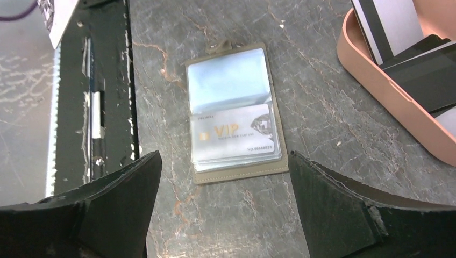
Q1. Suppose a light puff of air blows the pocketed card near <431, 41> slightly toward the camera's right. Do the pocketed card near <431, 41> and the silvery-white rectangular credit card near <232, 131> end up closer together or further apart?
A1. further apart

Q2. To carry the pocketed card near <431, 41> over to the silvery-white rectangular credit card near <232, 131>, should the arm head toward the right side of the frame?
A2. no

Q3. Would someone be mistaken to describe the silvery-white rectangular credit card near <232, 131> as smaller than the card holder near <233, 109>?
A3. no

